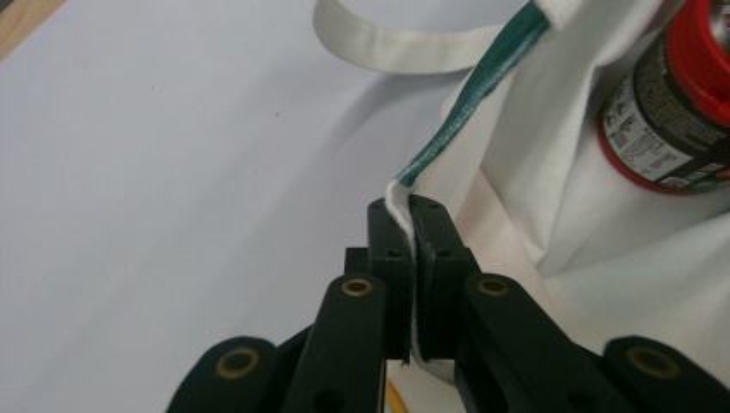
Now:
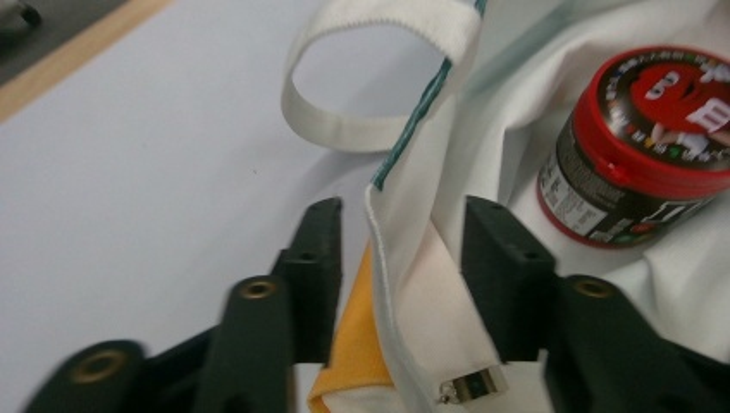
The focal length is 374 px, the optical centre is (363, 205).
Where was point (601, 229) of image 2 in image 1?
[678, 175]
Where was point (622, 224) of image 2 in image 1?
[707, 169]
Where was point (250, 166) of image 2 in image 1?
[272, 107]
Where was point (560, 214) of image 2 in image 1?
[627, 157]
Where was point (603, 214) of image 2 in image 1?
[687, 158]
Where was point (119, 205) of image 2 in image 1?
[136, 155]
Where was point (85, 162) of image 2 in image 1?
[93, 108]
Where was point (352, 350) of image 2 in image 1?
hidden
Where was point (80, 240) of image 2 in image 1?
[100, 193]
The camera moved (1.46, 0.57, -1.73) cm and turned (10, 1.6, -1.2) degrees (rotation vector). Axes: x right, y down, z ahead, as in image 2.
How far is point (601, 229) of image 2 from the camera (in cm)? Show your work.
In image 1: (678, 175)
Lens distortion: small
With the camera's turn undone = (678, 175) rotated by (-10, -1.6, 1.2) degrees = (661, 247)
Parallax in x = 661 − 601 = 60 px
Pixels from centre = 661 − 363 = 298 px
Depth = (focal length × move right − pixels from centre × move ahead) / parallax = (374 × 1.46 − 298 × (-1.73)) / 60 = (546.04 − (-515.54)) / 60 = 1061.58 / 60 = 17.7 cm
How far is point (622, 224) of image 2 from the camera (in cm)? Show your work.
In image 1: (707, 169)
Lens distortion: small
With the camera's turn undone = (707, 169) rotated by (-10, -1.6, 1.2) degrees = (688, 241)
Parallax in x = 688 − 622 = 66 px
Pixels from centre = 688 − 363 = 325 px
Depth = (focal length × move right − pixels from centre × move ahead) / parallax = (374 × 1.46 − 325 × (-1.73)) / 66 = (546.04 − (-562.25)) / 66 = 1108.29 / 66 = 16.8 cm
